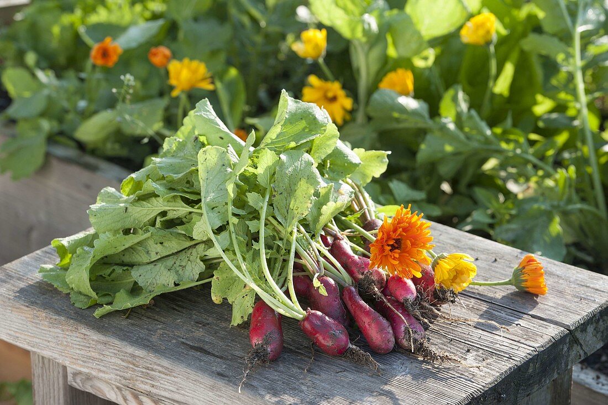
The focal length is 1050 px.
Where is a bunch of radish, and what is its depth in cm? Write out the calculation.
Pixel: (350, 302)
Opposite edges: (251, 315), (436, 299)
Span in the image = sqrt((436 - 251)**2 + (315 - 299)**2) = 186 px
Real span ~ 16.0 cm
Depth = focal length * real span / span in the image = 1050 * 16.0 / 186 = 90.3 cm
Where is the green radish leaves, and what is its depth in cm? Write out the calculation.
Pixel: (213, 212)
Opposite edges: (54, 285), (381, 151)
Span in the image = sqrt((381 - 54)**2 + (285 - 151)**2) = 353 px
Real span ~ 31.9 cm
Depth = focal length * real span / span in the image = 1050 * 31.9 / 353 = 94.9 cm
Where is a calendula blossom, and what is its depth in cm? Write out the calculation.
Pixel: (524, 277)
Opposite edges: (471, 284), (544, 274)
Span in the image = sqrt((544 - 471)**2 + (284 - 274)**2) = 74 px
Real span ~ 6.8 cm
Depth = focal length * real span / span in the image = 1050 * 6.8 / 74 = 96.5 cm
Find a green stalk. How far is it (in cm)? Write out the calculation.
Pixel: (250, 281)
Opposite edges: (201, 211), (297, 319)
Span in the image = sqrt((297 - 201)**2 + (319 - 211)**2) = 144 px
Real span ~ 12.2 cm
Depth = focal length * real span / span in the image = 1050 * 12.2 / 144 = 89.0 cm
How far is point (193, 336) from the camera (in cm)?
92.5
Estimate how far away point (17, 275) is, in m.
1.03
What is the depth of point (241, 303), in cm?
91.2
